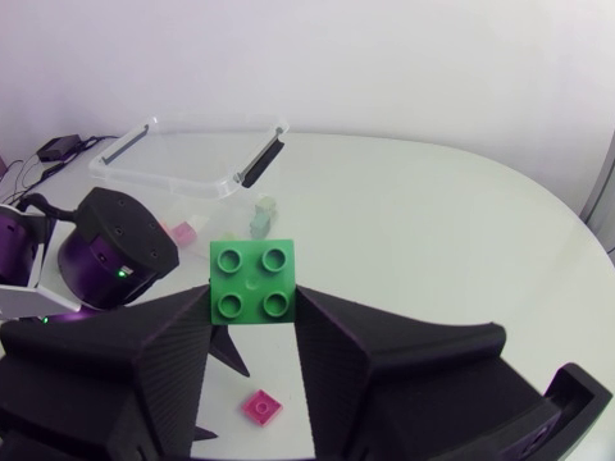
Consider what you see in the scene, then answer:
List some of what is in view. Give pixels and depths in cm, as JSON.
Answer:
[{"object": "container", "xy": [185, 153], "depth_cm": 50.1}, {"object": "pale brick", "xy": [263, 219], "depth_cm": 44.1}, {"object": "pink brick", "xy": [262, 406], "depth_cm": 27.5}]

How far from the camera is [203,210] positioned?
0.35 metres

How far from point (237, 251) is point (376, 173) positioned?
52.4 cm

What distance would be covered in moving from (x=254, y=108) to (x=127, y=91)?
1.468 feet

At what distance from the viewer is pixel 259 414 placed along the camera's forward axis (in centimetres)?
26.9

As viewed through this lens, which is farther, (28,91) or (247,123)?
(28,91)

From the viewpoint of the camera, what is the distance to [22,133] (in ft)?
3.15

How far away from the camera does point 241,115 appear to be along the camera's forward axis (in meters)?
0.42

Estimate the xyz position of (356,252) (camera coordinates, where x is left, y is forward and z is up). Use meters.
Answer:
(-0.076, 0.444, -0.034)

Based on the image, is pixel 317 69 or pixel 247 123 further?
pixel 317 69

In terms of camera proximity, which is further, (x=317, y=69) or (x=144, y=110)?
(x=144, y=110)

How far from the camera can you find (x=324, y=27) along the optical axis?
0.53m

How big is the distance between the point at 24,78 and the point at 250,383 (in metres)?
1.51

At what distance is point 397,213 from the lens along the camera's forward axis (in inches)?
19.74

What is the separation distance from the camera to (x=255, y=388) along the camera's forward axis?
0.30m

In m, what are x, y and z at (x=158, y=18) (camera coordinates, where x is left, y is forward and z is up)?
(0.370, 0.545, 0.567)

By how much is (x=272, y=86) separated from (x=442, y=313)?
62.2 cm

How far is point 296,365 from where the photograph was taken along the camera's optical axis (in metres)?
0.33
